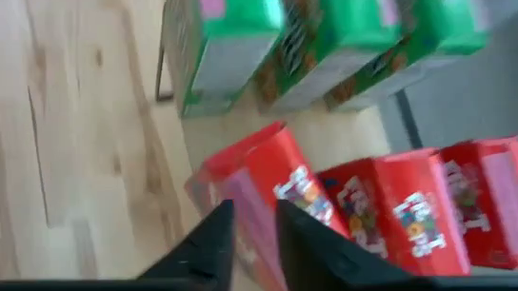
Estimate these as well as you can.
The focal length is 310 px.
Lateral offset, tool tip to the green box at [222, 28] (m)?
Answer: 0.016 m left
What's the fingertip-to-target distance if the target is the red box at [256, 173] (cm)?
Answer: around 2.5 cm
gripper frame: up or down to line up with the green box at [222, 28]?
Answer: up
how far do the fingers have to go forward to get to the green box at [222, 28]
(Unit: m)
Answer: around 0.061 m
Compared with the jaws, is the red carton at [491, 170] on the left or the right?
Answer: right
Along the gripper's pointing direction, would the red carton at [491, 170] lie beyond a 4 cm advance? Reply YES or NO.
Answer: YES
